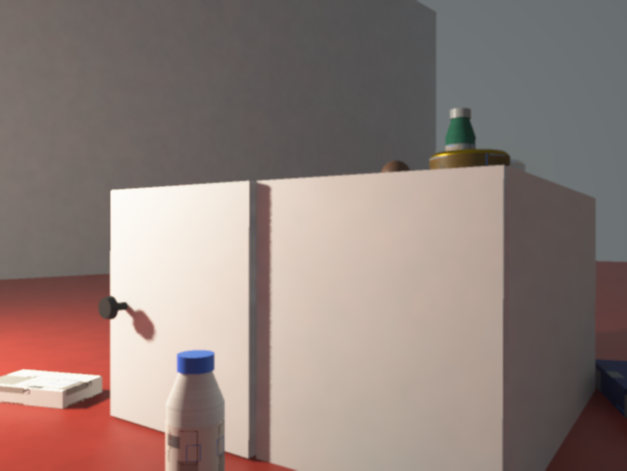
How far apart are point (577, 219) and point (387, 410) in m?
0.364

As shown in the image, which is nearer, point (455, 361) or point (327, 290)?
point (455, 361)

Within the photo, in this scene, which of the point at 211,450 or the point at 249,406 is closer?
the point at 211,450

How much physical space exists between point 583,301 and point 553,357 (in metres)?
0.190

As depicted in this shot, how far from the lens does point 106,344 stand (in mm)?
1147

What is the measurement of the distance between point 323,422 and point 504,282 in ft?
0.703

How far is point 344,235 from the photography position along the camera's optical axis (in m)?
0.506

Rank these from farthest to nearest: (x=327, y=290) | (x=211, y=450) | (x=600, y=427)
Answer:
(x=600, y=427) > (x=327, y=290) > (x=211, y=450)

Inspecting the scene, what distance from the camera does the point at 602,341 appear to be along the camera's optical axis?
46.26 inches

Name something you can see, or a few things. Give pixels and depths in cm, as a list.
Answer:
- bottle (195, 416): 43.2 cm

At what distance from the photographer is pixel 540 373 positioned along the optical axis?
20.39 inches

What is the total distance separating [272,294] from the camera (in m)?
0.553

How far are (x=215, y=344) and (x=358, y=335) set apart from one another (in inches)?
6.60

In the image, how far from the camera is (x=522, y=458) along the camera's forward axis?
1.525 feet

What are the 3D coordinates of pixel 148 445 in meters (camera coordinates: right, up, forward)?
(-0.176, -0.224, 0.602)

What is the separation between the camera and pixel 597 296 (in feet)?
6.619

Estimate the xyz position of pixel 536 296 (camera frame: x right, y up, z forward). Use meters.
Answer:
(0.202, -0.055, 0.504)

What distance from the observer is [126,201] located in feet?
2.208
